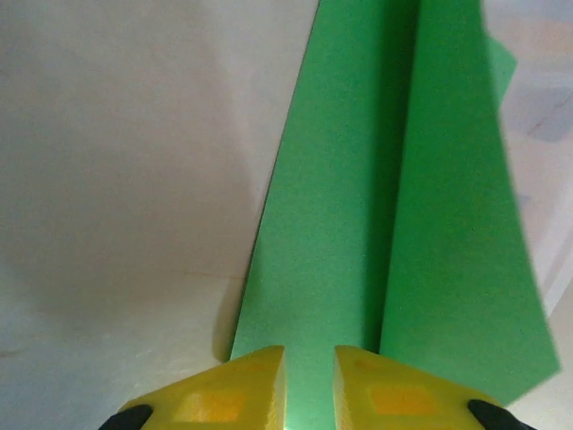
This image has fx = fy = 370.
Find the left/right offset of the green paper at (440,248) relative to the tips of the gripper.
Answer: For the green paper at (440,248): 40 mm to the right.
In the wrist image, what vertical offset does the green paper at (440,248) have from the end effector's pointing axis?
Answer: Moving 18 mm up aligns it.
